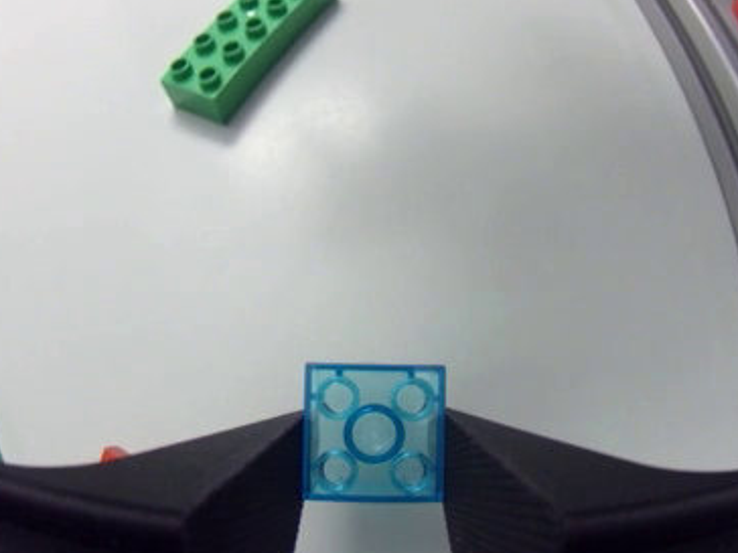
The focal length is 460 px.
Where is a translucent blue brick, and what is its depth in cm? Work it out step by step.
Pixel: (376, 432)
Edges: (372, 502), (375, 366)
Size in pixels = √((375 − 372)² + (502 − 366)²) = 136 px
Physical size ≈ 3.0 cm
Distance from the camera = focal length × physical size / size in pixels = 460 × 3.0 / 136 = 10.1 cm
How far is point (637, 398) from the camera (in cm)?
15.1
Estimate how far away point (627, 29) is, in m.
0.199
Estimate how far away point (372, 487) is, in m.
0.094
